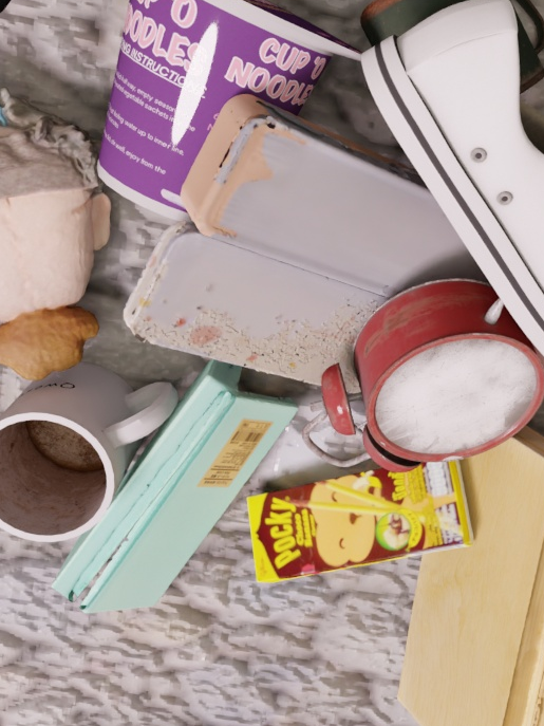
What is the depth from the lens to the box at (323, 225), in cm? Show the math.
Opposite edges: (204, 144), (480, 276)
True span across the line of sight ≈ 18.1 cm
Span in the image = √((480 − 204)² + (276 − 144)²) = 306 px
Focal length ≈ 970 px
Depth = focal length × true span / span in the image = 970 × 18.1 / 306 = 57.4 cm
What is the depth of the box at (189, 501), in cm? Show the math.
Opposite edges: (240, 369), (71, 601)
True span across the line of sight ≈ 19.0 cm
Span in the image = √((240 − 71)² + (601 − 369)²) = 287 px
Depth = focal length × true span / span in the image = 970 × 19.0 / 287 = 64.2 cm
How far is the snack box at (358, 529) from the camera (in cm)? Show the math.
Opposite edges: (251, 539), (467, 499)
True span across the line of sight ≈ 14.8 cm
Span in the image = √((467 − 251)² + (539 − 499)²) = 220 px
Depth = focal length × true span / span in the image = 970 × 14.8 / 220 = 65.3 cm
